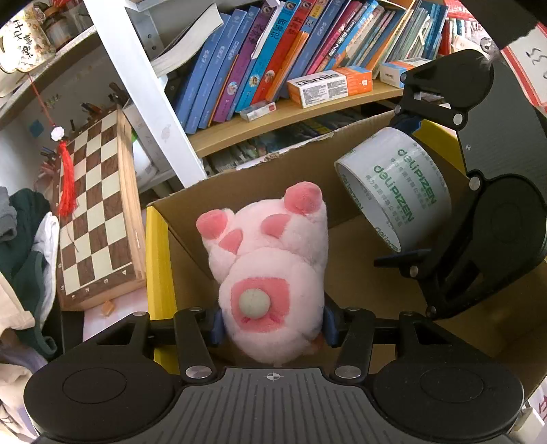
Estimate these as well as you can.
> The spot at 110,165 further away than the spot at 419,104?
Yes.
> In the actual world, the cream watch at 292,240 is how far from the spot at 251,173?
I don't see a cream watch.
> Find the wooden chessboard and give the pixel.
94,211
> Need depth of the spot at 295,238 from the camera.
Depth: 116mm.
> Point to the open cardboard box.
259,174
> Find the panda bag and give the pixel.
I can't find the panda bag in this picture.
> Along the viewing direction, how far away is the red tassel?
I'd say 271mm.
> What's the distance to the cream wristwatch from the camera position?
I don't see a cream wristwatch.
